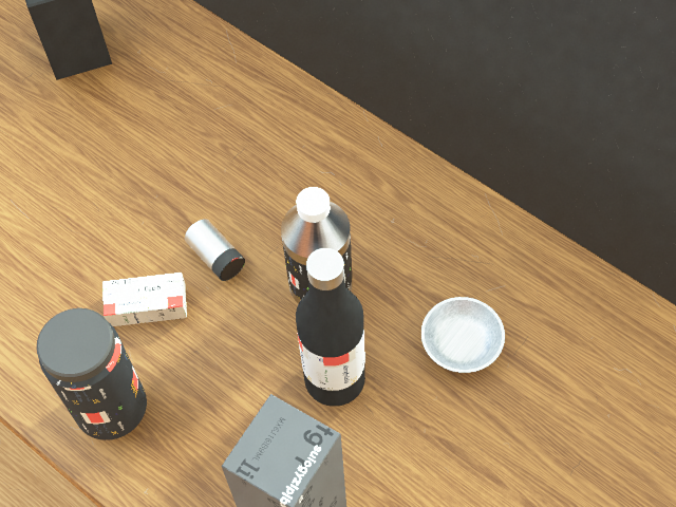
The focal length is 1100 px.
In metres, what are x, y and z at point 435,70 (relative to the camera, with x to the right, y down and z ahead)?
(0.128, -0.240, 1.444)

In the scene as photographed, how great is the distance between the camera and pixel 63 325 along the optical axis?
3.132 ft

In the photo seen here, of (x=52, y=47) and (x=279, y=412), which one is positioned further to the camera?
(x=52, y=47)

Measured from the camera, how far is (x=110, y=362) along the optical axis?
0.954 meters

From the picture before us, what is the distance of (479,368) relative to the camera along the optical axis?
3.497ft

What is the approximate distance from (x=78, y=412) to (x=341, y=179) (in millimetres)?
386

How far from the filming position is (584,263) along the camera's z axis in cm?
114.3

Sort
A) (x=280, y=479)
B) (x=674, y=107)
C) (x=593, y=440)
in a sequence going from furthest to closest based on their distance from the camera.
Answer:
(x=674, y=107)
(x=593, y=440)
(x=280, y=479)

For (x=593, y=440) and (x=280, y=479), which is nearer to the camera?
(x=280, y=479)

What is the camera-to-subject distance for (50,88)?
1279 millimetres

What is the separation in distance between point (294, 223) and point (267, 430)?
23.5 centimetres

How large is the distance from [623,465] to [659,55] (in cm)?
42.6

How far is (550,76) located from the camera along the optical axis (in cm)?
129.3

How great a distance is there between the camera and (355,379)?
40.87 inches

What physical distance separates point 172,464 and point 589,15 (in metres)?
0.635

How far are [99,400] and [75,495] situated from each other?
94.1cm

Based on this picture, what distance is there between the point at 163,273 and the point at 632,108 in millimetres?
551

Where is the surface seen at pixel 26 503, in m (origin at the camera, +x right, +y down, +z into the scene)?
(-0.519, 0.417, 1.846)

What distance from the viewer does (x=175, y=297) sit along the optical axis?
43.62 inches

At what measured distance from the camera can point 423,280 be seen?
1.139 metres

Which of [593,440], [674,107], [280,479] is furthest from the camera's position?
[674,107]

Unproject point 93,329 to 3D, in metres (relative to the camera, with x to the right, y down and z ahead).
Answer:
(-0.210, 0.065, 0.952)

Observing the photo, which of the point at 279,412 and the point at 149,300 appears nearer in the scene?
the point at 279,412
